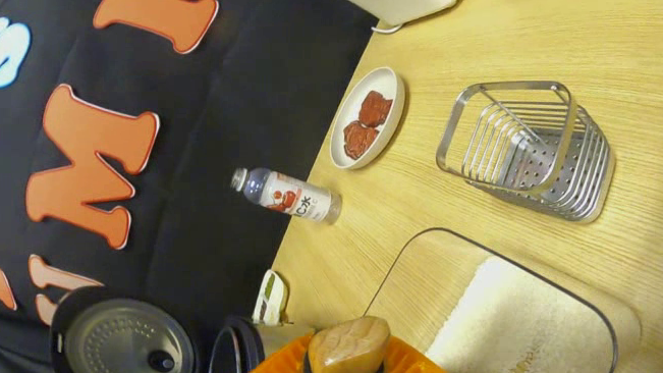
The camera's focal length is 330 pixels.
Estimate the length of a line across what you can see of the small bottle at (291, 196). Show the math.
Physical size ≈ 18.9 cm
Endpoints: (233, 176), (338, 213)
Size in pixels = √((338 − 233)² + (213 − 176)²) = 111 px
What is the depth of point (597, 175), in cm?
17.8
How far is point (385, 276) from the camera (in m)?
0.392
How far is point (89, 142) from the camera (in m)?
0.557
